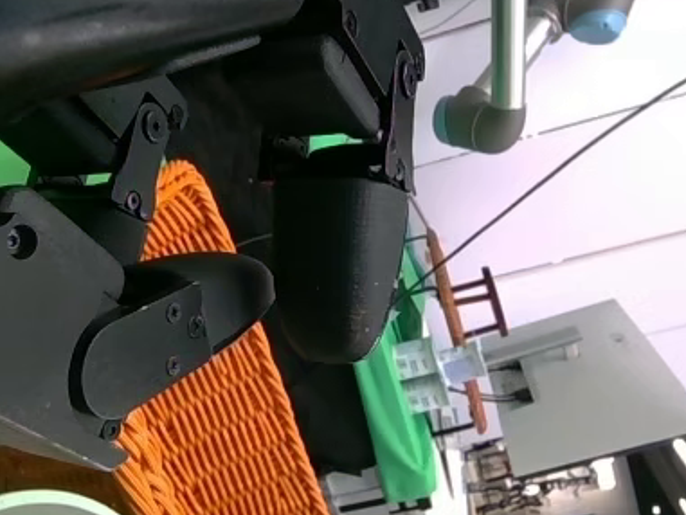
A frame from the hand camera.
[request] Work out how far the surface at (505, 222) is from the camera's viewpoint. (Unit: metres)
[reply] 2.043 m
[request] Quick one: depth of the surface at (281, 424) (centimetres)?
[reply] 45.2 cm
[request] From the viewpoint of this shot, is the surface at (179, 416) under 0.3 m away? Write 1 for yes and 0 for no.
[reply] 0
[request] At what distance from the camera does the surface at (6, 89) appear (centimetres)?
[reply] 6.1 cm
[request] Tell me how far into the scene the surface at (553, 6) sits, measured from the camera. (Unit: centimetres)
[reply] 159.3 cm
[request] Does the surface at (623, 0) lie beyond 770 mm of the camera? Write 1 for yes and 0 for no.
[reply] 1
